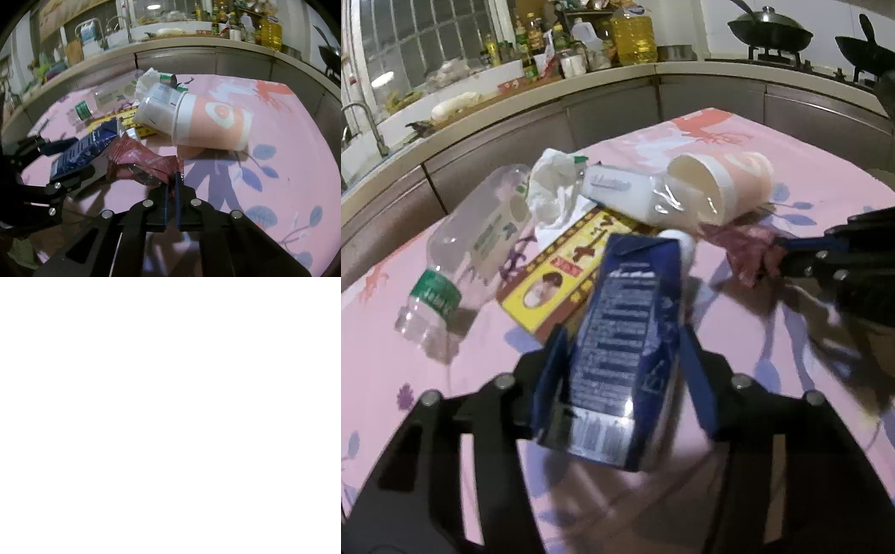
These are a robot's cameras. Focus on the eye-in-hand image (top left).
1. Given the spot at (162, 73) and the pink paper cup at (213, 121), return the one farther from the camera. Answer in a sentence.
When the spot at (162, 73) and the pink paper cup at (213, 121) are compared by camera distance, the farther is the spot at (162, 73).
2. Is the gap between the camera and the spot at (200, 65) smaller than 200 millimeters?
no
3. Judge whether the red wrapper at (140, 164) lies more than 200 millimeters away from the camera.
no
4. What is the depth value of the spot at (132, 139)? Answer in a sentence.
The spot at (132, 139) appears at a camera distance of 116 millimeters.
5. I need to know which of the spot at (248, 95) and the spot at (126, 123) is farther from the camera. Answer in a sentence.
As for the spot at (248, 95) and the spot at (126, 123), the farther away is the spot at (248, 95).
